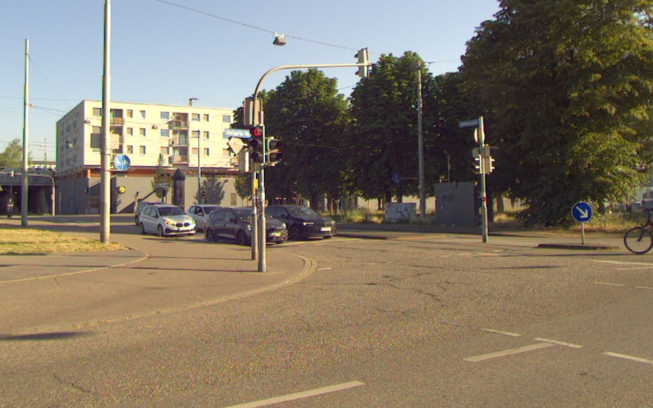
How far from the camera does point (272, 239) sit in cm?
2328

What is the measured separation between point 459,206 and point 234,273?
27945 millimetres

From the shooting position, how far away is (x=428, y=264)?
46.1 ft

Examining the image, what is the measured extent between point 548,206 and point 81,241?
25676 mm

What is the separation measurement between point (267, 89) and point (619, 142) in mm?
32311

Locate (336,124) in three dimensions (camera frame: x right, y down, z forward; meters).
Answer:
(0.85, -7.01, 55.62)

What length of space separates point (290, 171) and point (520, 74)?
29.0 m

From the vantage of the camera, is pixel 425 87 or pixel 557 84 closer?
pixel 557 84

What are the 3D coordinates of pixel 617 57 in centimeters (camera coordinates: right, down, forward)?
(1507, -746, 3404)

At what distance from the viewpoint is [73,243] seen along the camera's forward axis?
58.7 feet

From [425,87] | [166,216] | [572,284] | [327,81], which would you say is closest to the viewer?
[572,284]

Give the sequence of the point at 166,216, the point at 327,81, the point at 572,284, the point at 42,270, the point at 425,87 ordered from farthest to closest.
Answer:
1. the point at 327,81
2. the point at 425,87
3. the point at 166,216
4. the point at 42,270
5. the point at 572,284

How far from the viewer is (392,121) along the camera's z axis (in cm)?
4901

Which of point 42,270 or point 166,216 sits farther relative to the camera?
point 166,216

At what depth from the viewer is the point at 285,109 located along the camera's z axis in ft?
176

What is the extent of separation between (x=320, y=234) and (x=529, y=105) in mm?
16067

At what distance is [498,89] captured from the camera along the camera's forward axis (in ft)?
124

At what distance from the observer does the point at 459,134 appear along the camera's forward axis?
5417cm

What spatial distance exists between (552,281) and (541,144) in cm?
2629

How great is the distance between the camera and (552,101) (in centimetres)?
3535

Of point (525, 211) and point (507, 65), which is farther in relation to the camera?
point (525, 211)

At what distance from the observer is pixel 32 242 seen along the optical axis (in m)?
18.5

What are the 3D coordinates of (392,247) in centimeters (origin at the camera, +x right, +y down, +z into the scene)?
(186, 120, 1826)
